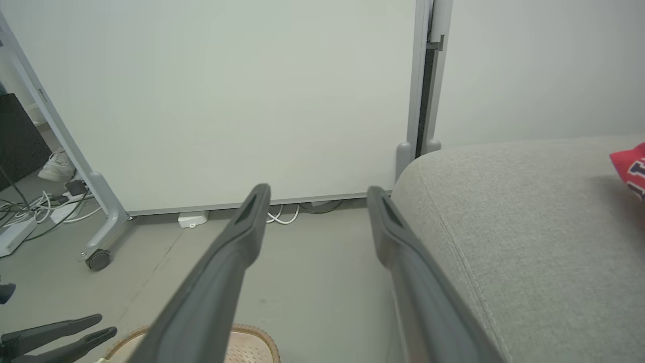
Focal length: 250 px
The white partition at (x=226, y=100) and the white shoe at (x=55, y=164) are 109.7 cm apart.
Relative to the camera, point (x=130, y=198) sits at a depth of 79.8 cm.
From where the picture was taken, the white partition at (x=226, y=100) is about 62.2 cm away.
